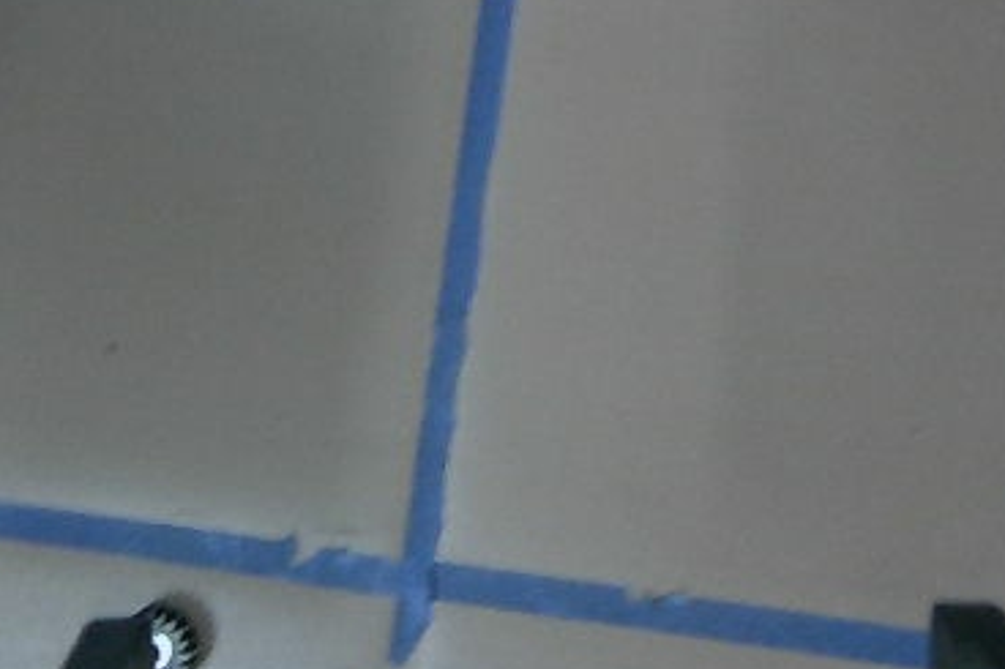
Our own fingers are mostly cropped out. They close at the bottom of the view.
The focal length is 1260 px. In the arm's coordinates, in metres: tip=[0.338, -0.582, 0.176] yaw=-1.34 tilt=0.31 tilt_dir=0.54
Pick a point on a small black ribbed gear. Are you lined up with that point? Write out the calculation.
Small black ribbed gear: at (176, 637)
Going straight down, the gripper lands at: (557, 538)
Gap right in the picture ≈ -0.100 m
Gap up in the picture ≈ -0.025 m
Picture right, in the arm's axes = (cos(yaw), sin(yaw)) = (cos(-1.34), sin(-1.34)) = (0.229, -0.973)
Picture up, in the arm's axes = (-sin(yaw), cos(yaw)) = (0.973, 0.229)
Move = gap right × picture right + gap up × picture up = -0.100 × (0.229, -0.973) + (-0.025) × (0.973, 0.229) = (-0.047, 0.092) m
New position = tip + move = (0.338, -0.582) + (-0.047, 0.092) = (0.291, -0.490) m
Length of the move = √((-0.047)² + 0.092²) = 0.103 m
Lined up (within 0.02 m)? 0.103 ≥ 0.02, so no
